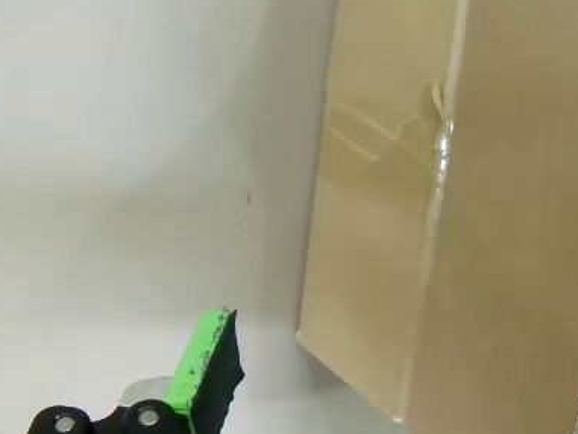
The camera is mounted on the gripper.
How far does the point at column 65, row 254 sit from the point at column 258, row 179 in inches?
About 4.3 in.

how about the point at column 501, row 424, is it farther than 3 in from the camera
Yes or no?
Yes.

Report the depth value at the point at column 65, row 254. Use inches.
About 10.3 in.

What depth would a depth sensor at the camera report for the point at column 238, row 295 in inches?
About 12.2 in.

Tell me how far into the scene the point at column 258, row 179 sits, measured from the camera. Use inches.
About 11.8 in.

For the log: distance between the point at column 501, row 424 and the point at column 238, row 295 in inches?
About 7.5 in.

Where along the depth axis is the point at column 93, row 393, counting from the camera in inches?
About 11.1 in.

